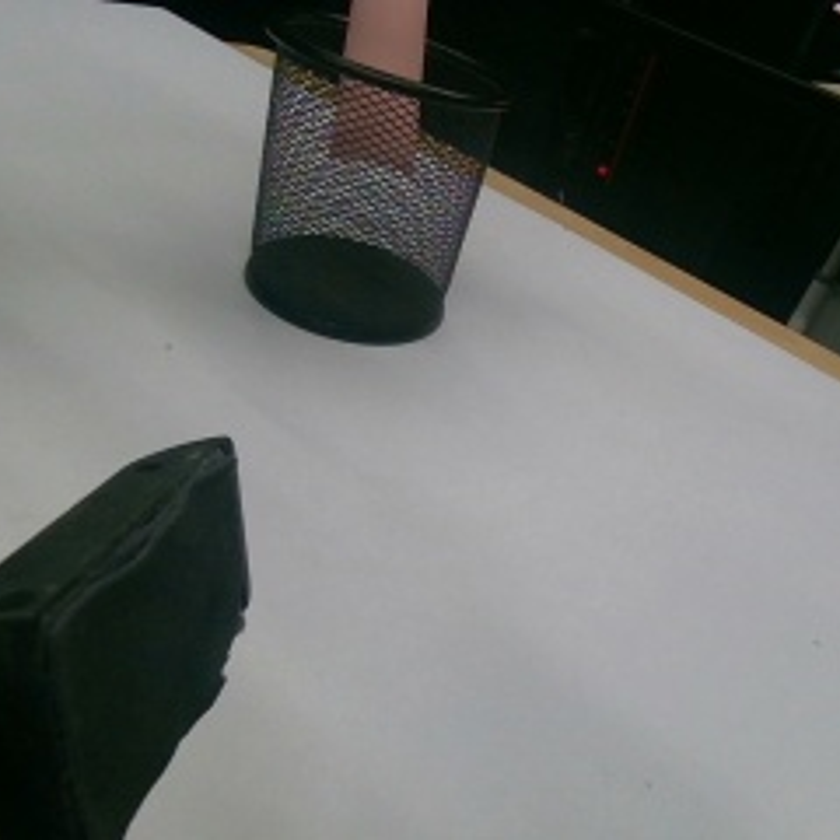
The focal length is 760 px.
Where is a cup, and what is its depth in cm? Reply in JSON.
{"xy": [372, 194], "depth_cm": 26.2}
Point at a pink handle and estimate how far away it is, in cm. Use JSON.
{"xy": [383, 36], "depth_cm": 28.5}
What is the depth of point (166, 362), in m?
0.25
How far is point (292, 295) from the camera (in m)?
0.28
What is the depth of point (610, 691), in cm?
19.3
